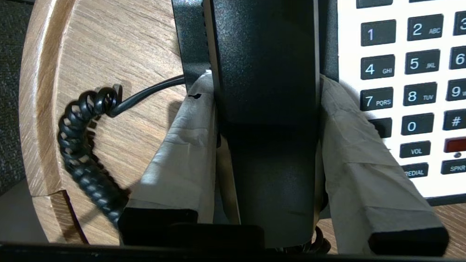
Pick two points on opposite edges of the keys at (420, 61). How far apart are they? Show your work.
True size ≈ 1.5 cm
Edge pixels: (405, 64), (439, 59)
Size in pixels = √((439 - 405)² + (64 - 59)²) = 34 px
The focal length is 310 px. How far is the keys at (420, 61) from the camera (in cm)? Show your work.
Depth = focal length × true size / size in pixels = 310 × 1.5 / 34 = 13.7 cm
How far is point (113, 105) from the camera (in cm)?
18.5
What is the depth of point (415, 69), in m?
0.14
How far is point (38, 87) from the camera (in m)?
0.18
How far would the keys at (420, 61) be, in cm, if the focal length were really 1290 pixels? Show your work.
Depth = focal length × true size / size in pixels = 1290 × 1.5 / 34 = 56.9 cm
